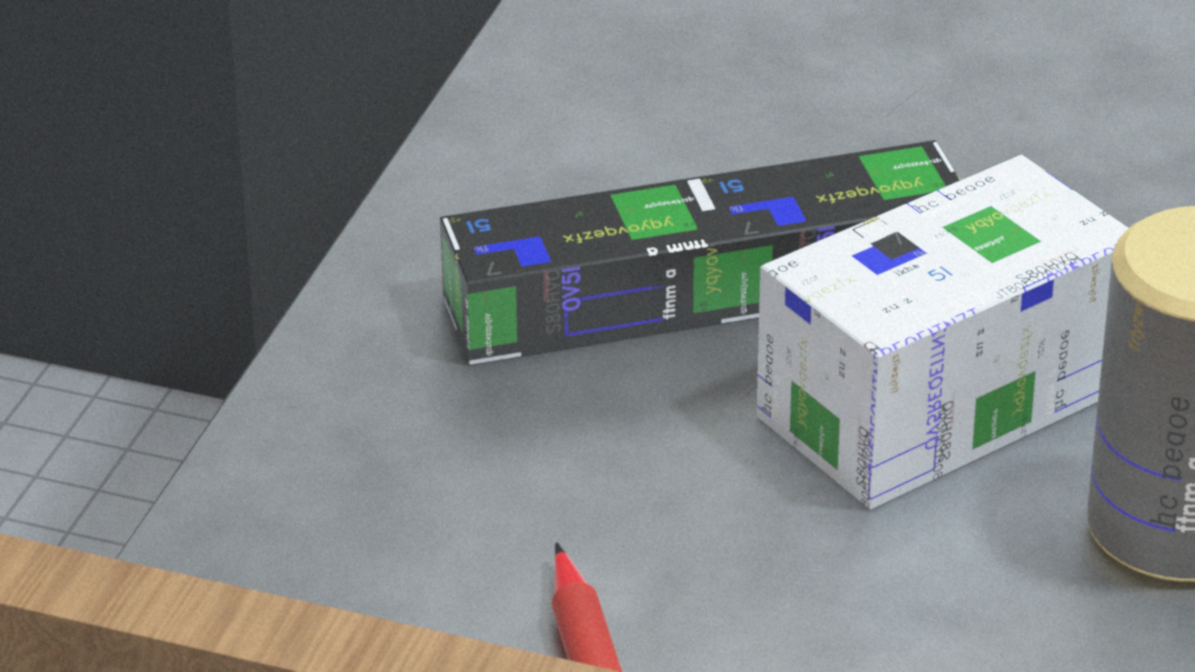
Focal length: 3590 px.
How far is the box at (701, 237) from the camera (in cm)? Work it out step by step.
Physical span ≈ 5.9 cm
Edges: (692, 177), (715, 323)
Apparent span = sqrt((715 - 692)^2 + (323 - 177)^2) = 148 px
Distance from the camera = focal length * physical span / apparent span = 3590 * 5.9 / 148 = 143.1 cm
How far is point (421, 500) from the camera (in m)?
1.314
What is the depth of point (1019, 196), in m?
1.344
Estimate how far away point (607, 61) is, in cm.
155.4
